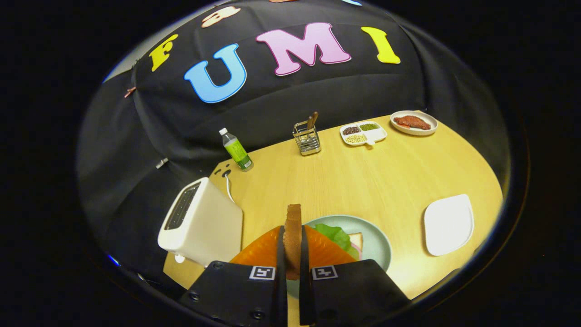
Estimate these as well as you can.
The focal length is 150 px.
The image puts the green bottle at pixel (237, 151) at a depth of 544 millimeters.
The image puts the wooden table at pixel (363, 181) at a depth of 334 millimeters.
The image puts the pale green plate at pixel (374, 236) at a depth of 203 millimeters.
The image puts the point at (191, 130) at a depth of 662 millimeters.
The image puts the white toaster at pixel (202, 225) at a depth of 200 millimeters.
